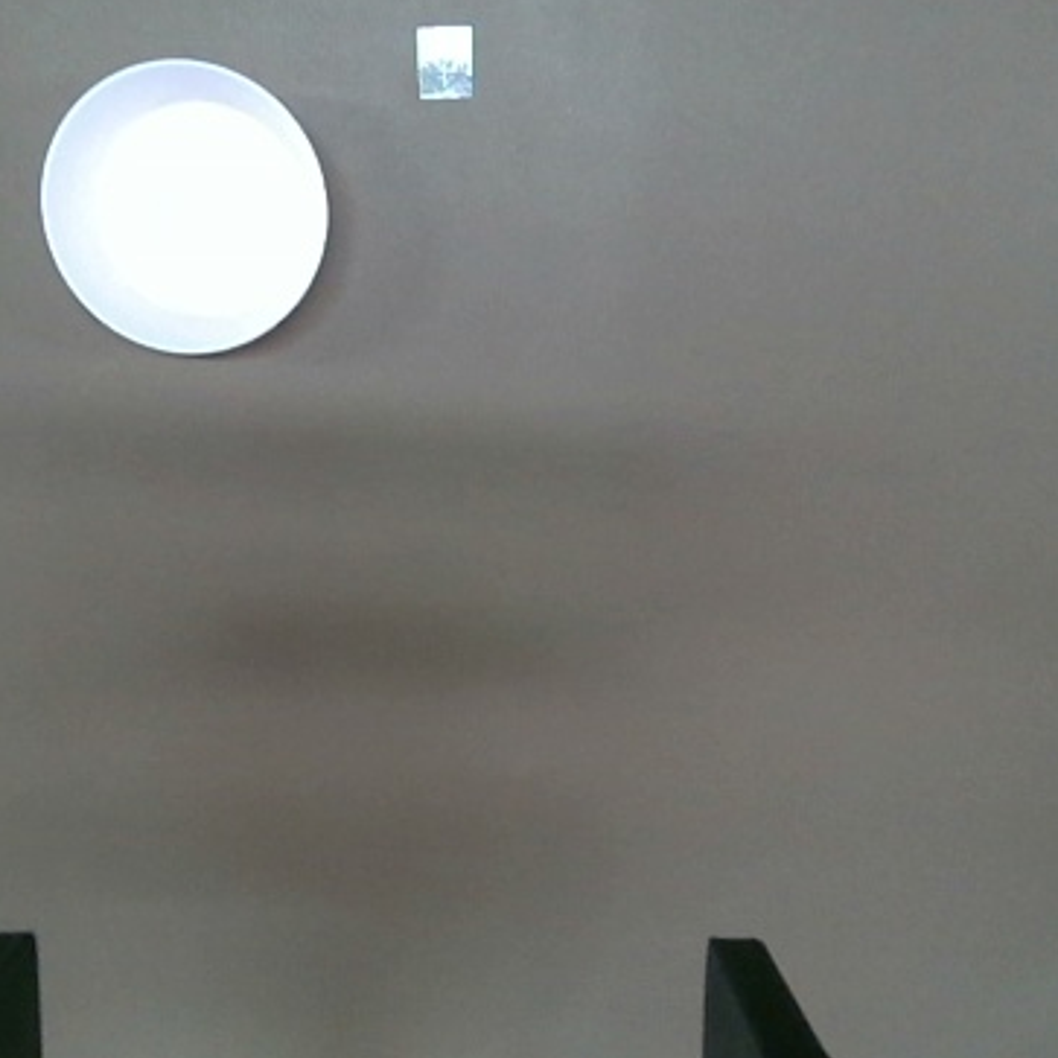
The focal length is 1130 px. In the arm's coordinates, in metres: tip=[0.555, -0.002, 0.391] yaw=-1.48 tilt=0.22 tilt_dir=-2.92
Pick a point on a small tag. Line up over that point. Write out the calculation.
Small tag: at (447, 62)
Spot straight below the gripper: (401, 412)
Error right in the picture ≈ 0.024 m
Error up in the picture ≈ 0.157 m
Picture right, in the arm's axes = (cos(yaw), sin(yaw)) = (cos(-1.48), sin(-1.48)) = (0.091, -0.996)
Picture up, in the arm's axes = (-sin(yaw), cos(yaw)) = (0.996, 0.091)
Move = error right · picture right + error up · picture up = 0.024 · (0.091, -0.996) + 0.157 · (0.996, 0.091) = (0.159, -0.010) m
Goal = tip + move = (0.555, -0.002) + (0.159, -0.010) = (0.714, -0.012) m
Distance to move = √(0.159² + (-0.010)²) = 0.159 m
Lined up to begin with (within 0.02 m)? 0.159 ≥ 0.02, so no
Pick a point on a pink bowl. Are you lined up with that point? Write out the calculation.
Pink bowl: at (187, 211)
Spot straight below the gripper: (401, 412)
Error right in the picture ≈ -0.095 m
Error up in the picture ≈ 0.096 m
Picture right, in the arm's axes = (cos(yaw), sin(yaw)) = (cos(-1.48), sin(-1.48)) = (0.091, -0.996)
Picture up, in the arm's axes = (-sin(yaw), cos(yaw)) = (0.996, 0.091)
Move = error right · picture right + error up · picture up = -0.095 · (0.091, -0.996) + 0.096 · (0.996, 0.091) = (0.087, 0.103) m
Goal = tip + move = (0.555, -0.002) + (0.087, 0.103) = (0.642, 0.101) m
Distance to move = √(0.087² + 0.103²) = 0.135 m
Lined up (within 0.02 m)? 0.135 ≥ 0.02, so no
